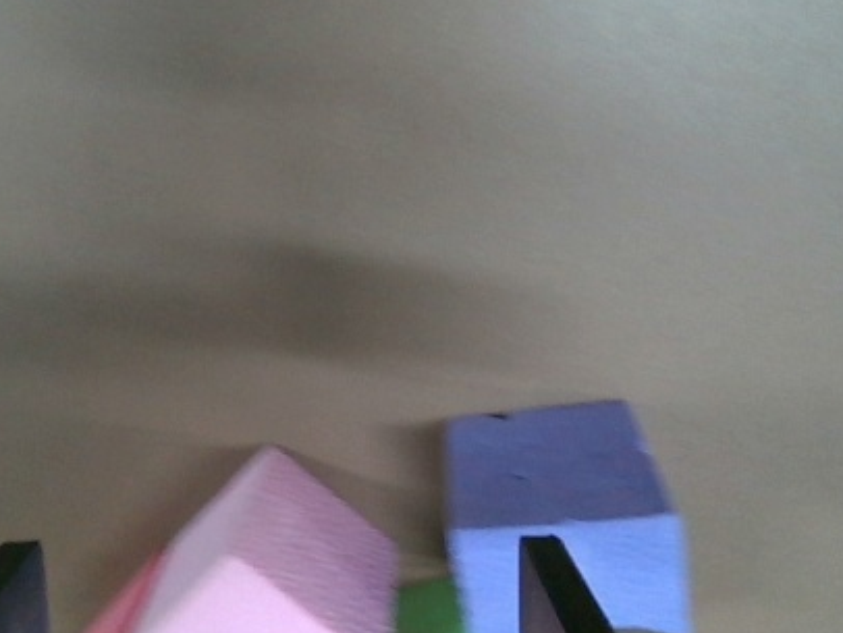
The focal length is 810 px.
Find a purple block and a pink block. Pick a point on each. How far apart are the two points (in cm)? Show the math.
Purple block: at (569, 474), depth ≈ 23.3 cm
Pink block: at (264, 629), depth ≈ 23.6 cm
Offset across the image ≈ 10.1 cm
Depth offset = 23.6 - 23.3 = 0.3 cm
Distance = √(offset across the image² + depth offset²) = √(10.1² + 0.3²) = 10.1 cm
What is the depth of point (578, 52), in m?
0.225
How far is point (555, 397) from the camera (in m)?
0.261
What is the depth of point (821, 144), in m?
0.225
